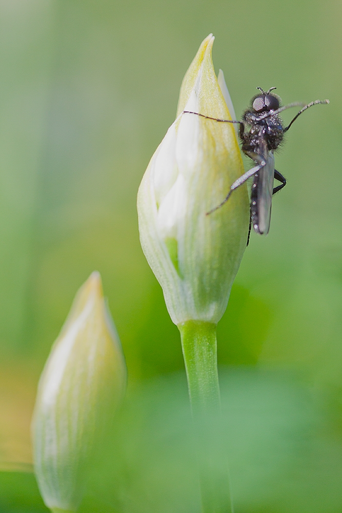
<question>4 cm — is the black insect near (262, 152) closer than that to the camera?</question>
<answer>No</answer>
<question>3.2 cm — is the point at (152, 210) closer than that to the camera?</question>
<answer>No</answer>
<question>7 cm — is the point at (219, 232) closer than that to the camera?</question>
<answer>Yes</answer>
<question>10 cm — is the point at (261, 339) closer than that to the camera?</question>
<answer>Yes</answer>
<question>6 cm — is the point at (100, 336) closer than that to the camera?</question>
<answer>Yes</answer>
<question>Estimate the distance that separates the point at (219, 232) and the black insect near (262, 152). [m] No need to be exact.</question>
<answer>About 0.01 m, straight-line.</answer>
